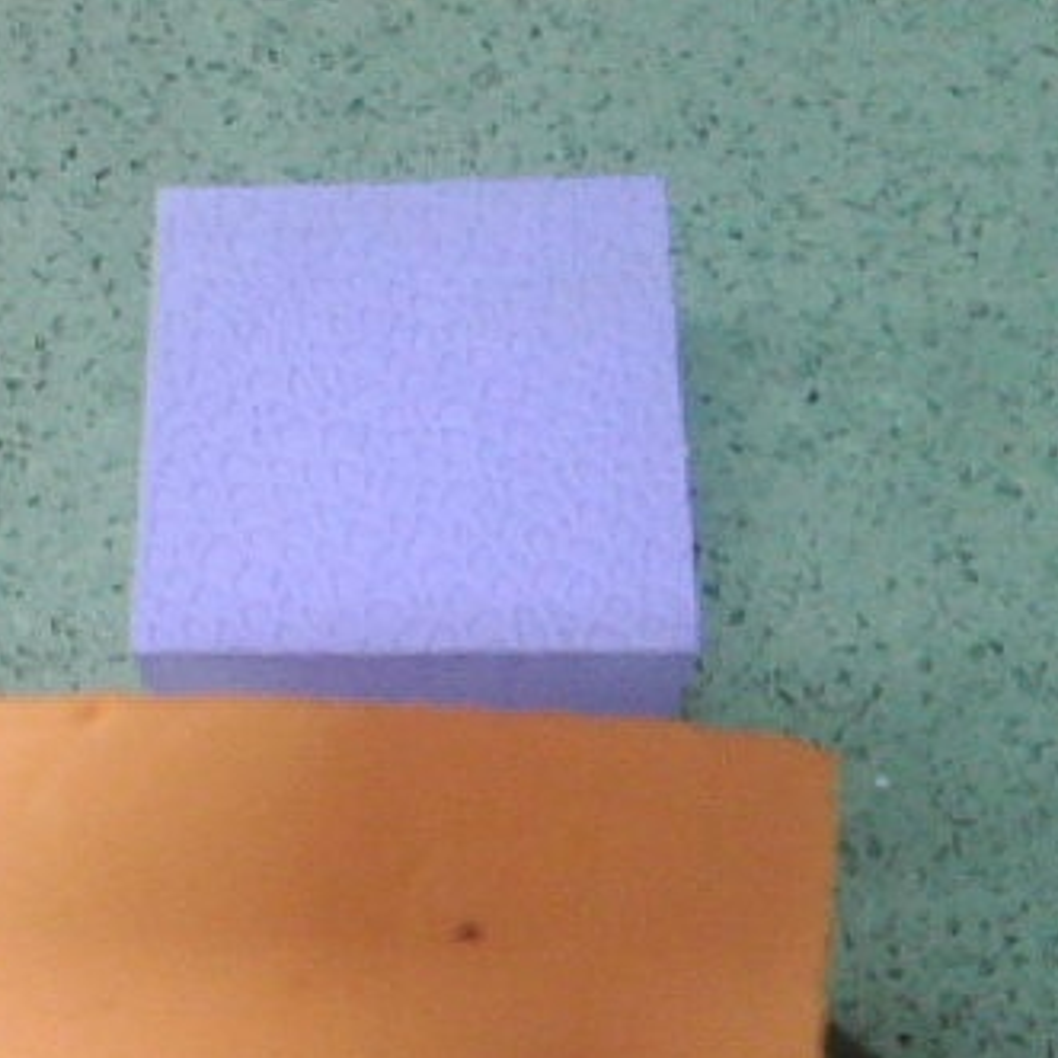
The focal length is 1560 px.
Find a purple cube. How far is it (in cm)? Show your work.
Location: (417, 474)
Opposite edges: (145, 445), (685, 445)
Span in pixels = 685 - 145 = 540 px
Physical span: about 6.0 cm
Depth = focal length * physical span / span in pixels = 1560 * 6.0 / 540 = 17.3 cm
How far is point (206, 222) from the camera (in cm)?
18.7
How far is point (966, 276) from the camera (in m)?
0.246
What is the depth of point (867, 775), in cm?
21.7
